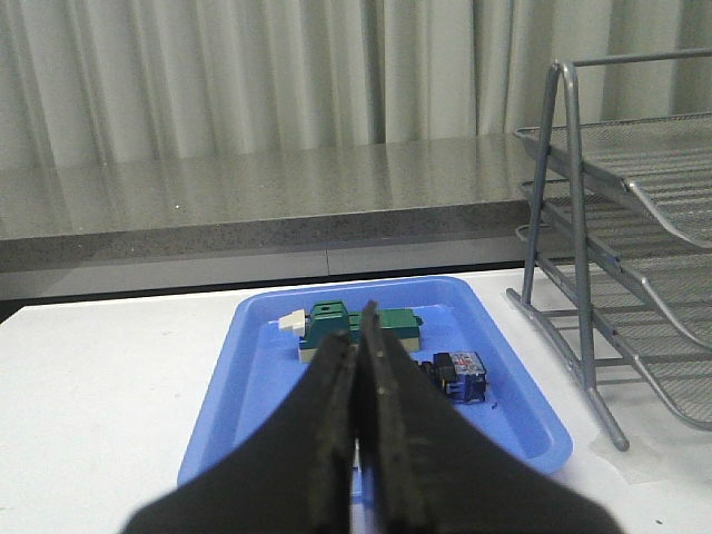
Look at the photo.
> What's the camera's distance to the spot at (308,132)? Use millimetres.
1231 millimetres from the camera.
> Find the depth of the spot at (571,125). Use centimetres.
About 41.8 centimetres.
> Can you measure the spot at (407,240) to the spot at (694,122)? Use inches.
Approximately 14.1 inches.
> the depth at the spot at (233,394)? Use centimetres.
The depth is 47.1 centimetres.
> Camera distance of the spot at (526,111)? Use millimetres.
Its depth is about 1281 millimetres.
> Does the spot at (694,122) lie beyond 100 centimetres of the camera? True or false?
False.
